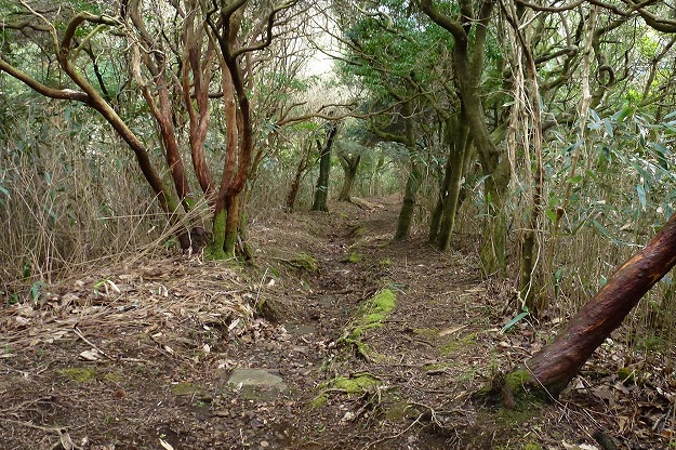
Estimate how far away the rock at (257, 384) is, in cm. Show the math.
Edges: (227, 383), (287, 385)
Physical size: about 36.3 cm
Apparent size = sqrt((287 - 227)^2 + (385 - 383)^2) = 60 px
Focal length: about 510 px
Distance = focal length * physical size / apparent size = 510 * 36.3 / 60 = 308.6 cm
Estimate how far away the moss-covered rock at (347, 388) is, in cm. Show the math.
Edges: (311, 401), (382, 383)
Physical size: about 40.8 cm
Apparent size = sqrt((382 - 311)^2 + (401 - 383)^2) = 73 px
Distance = focal length * physical size / apparent size = 510 * 40.8 / 73 = 285.0 cm
